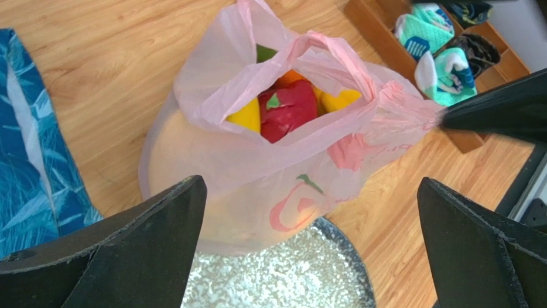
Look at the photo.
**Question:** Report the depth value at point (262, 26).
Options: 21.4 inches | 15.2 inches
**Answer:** 15.2 inches

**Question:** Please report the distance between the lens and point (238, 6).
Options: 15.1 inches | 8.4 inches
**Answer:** 15.1 inches

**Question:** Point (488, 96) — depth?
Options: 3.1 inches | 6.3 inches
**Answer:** 6.3 inches

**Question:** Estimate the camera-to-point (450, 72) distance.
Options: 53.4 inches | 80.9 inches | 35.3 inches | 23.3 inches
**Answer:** 23.3 inches

